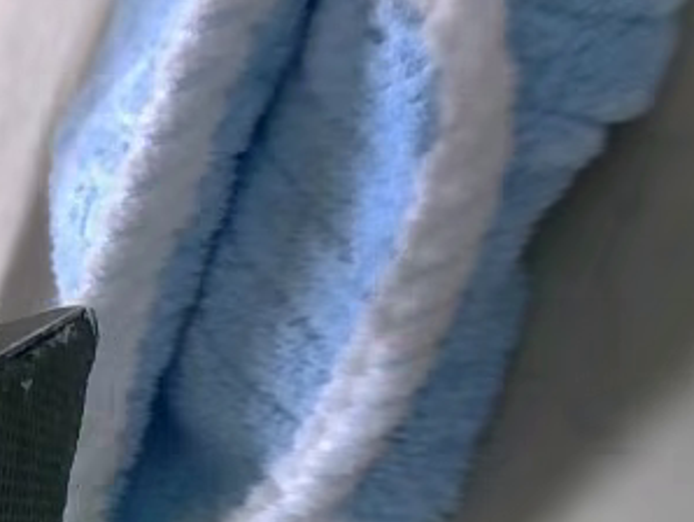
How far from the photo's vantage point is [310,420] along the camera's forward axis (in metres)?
0.103

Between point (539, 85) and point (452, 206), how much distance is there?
0.059 feet

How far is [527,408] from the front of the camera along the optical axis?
118mm

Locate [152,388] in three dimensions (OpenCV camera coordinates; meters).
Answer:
(-0.025, 0.016, 0.118)

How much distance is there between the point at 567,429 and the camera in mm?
113

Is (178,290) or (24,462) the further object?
(178,290)

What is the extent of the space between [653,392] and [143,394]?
0.062 metres

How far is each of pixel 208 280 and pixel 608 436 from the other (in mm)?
52

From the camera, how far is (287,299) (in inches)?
4.22

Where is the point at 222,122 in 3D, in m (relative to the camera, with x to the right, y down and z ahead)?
(-0.014, -0.016, 0.105)

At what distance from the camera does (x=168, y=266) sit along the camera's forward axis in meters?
0.111

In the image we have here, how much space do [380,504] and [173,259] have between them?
0.040 meters

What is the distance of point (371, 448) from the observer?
10.0cm

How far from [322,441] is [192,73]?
1.66 inches

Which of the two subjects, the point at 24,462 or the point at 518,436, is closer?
the point at 24,462

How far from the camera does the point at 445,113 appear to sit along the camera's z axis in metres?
0.090

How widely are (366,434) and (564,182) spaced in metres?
0.037

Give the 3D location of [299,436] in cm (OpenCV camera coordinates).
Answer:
(-0.5, 2.0, 10.5)

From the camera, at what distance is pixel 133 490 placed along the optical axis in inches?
4.78

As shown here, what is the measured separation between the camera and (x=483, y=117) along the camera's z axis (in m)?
0.091
